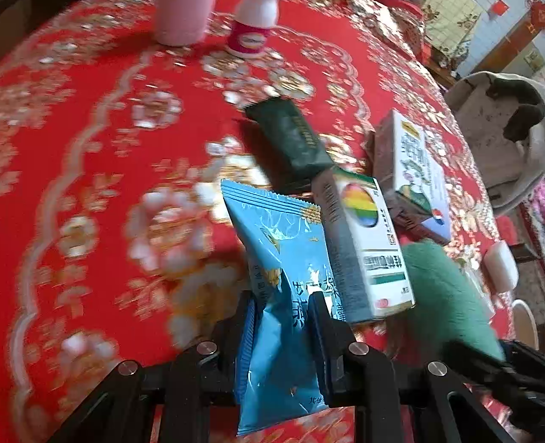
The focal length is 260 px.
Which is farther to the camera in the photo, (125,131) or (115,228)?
(125,131)

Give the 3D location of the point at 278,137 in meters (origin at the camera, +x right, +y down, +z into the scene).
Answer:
(0.004, -0.063, 0.192)

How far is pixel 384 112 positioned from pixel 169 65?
0.269m

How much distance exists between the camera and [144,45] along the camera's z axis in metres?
0.236

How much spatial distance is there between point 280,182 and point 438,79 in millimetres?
2978

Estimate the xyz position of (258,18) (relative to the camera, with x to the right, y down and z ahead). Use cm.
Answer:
(-1.7, -21.9, 21.9)

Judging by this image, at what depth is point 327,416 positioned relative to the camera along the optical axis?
0.132 meters

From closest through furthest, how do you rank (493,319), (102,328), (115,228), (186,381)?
(186,381)
(102,328)
(115,228)
(493,319)

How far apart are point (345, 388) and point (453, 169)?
372 millimetres

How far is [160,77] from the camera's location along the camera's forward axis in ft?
0.706

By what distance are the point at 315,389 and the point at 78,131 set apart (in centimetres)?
24.4

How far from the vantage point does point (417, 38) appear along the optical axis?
20.02 inches

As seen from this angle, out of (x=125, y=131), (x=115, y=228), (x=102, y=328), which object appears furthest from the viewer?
(x=125, y=131)

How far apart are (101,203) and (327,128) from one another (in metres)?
0.211

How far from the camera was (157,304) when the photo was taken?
13.6 cm

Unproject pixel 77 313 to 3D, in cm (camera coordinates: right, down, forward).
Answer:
(-11.6, 5.2, 11.7)

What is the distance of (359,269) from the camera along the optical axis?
0.139 m

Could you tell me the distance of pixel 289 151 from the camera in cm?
18.6

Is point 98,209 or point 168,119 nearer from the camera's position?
point 98,209

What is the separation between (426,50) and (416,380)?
52.18 inches

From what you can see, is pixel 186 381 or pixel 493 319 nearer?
pixel 186 381

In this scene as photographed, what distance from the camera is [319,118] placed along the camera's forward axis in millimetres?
251

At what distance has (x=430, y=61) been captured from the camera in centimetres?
207.3
